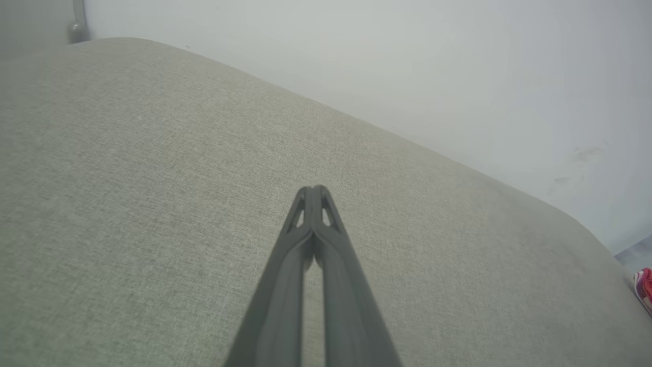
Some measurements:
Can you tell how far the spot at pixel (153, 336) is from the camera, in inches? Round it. In this image, the depth of the spot at pixel (153, 336) is roughly 5 inches.
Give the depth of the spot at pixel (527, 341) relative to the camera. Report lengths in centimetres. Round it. Seen from the camera, the spot at pixel (527, 341) lies at a depth of 23 centimetres.
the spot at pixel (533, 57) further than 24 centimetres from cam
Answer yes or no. yes
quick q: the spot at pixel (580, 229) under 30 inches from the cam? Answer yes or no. yes
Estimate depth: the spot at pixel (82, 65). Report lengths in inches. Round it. The depth of the spot at pixel (82, 65) is 11 inches.
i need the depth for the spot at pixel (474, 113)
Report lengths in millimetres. The range from the camera to the spot at pixel (474, 113) is 643 millimetres.
